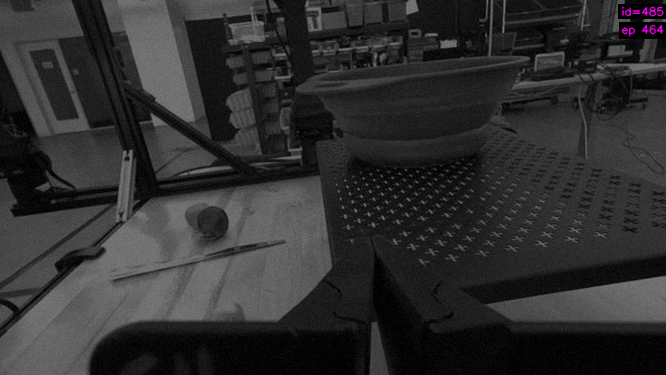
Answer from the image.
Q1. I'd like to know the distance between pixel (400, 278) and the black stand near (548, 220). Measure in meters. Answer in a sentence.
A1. I'd say 0.167m.

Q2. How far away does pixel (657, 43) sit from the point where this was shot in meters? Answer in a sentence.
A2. Its depth is about 4.159m.

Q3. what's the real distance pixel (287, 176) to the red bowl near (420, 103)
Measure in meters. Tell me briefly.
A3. About 0.523m, straight-line.

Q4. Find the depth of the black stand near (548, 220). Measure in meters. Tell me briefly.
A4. Roughly 0.199m from the viewpoint.

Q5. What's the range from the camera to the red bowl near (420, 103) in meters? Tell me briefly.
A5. Depth: 0.257m.

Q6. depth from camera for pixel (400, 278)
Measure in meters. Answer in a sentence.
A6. The camera is 0.074m from pixel (400, 278).

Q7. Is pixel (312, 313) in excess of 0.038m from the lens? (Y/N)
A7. Y.

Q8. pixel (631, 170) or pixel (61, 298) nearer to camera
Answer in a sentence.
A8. The closer one is pixel (61, 298).

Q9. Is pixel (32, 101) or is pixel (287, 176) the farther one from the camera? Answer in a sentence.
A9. That would be pixel (32, 101).

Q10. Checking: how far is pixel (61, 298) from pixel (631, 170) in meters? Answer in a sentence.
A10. It comes to 3.553m.

